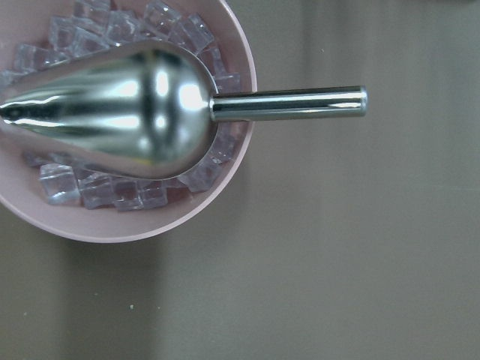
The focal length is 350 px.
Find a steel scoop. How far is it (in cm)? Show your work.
Pixel: (136, 110)
Edges: (172, 175), (190, 53)
Size in the image = √((190 - 172)² + (175 - 53)²) = 123 px
True size ≈ 8.2 cm
Depth = focal length × true size / size in the image = 350 × 8.2 / 123 = 23.3 cm
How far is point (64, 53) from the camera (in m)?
0.265
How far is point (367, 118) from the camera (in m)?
0.336
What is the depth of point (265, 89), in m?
0.332
